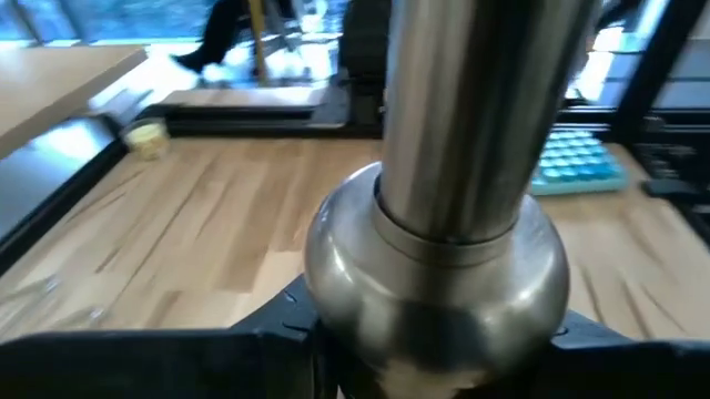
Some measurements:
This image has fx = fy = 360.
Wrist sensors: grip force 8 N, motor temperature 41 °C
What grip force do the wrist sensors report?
8 N
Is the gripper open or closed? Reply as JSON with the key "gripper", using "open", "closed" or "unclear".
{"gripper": "unclear"}
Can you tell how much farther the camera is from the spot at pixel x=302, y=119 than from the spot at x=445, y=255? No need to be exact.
0.54 m
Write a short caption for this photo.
Shiny object close to a robot's camera
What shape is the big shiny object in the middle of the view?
It is a straight, round column rising from a wider, bulging rounded part.
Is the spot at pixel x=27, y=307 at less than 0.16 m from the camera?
nope
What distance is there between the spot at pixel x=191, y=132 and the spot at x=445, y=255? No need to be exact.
0.62 m
